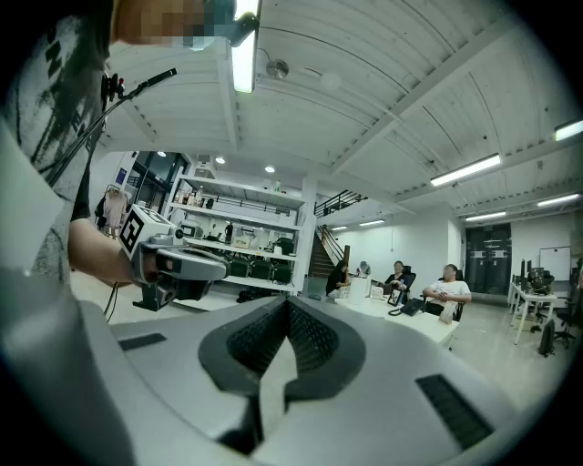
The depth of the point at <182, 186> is 5.99 m.
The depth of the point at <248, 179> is 5.43 m.
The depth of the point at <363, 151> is 1.78 m.
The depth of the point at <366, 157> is 2.12 m.
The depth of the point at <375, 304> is 0.98 m.
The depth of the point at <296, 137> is 2.04 m.
